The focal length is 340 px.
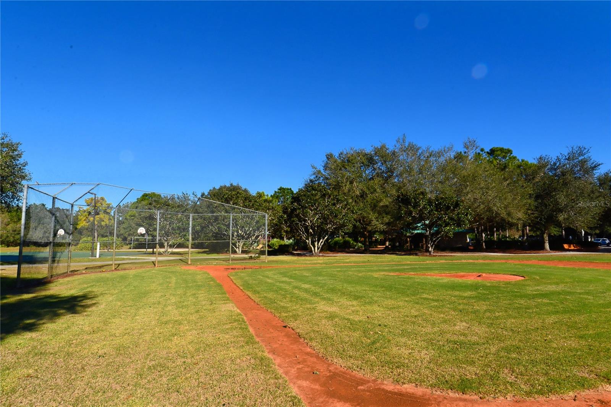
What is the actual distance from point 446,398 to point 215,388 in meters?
2.53

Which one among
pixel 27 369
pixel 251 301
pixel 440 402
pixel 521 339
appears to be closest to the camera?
pixel 440 402

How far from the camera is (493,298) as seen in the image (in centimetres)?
864

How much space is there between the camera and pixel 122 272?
15.7 metres

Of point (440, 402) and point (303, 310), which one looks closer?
point (440, 402)

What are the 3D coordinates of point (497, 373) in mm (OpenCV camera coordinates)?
(2361, 2089, 4129)

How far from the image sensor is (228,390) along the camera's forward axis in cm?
373

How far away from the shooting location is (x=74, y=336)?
5.64 metres

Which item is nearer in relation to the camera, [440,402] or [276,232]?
[440,402]

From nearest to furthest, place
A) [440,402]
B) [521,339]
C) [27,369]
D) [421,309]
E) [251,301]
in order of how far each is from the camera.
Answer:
[440,402]
[27,369]
[521,339]
[421,309]
[251,301]

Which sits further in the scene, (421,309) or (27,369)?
(421,309)

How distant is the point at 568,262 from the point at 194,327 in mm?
23582

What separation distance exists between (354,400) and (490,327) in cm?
372

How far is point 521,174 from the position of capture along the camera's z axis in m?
39.2

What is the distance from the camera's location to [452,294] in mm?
9156

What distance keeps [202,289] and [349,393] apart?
7.77m

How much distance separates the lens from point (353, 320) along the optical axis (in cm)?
660

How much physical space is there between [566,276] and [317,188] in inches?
836

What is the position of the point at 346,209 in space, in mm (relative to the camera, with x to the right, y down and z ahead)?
(3840, 523, 31750)

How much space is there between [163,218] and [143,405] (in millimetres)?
25530

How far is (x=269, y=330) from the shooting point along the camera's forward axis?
621 centimetres

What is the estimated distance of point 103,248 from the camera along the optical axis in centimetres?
2891

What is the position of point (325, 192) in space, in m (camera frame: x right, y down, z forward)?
(1.84, -1.02, 31.52)
